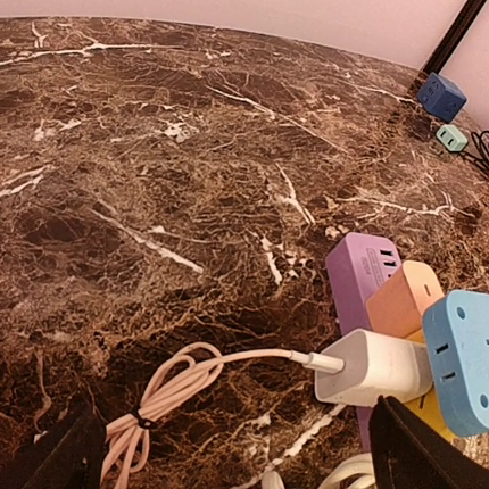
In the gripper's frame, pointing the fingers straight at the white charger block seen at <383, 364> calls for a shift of 6.3 cm to the right and 3.0 cm down.
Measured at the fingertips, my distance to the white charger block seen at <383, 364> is 8.5 cm.
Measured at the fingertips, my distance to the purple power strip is 19.5 cm.
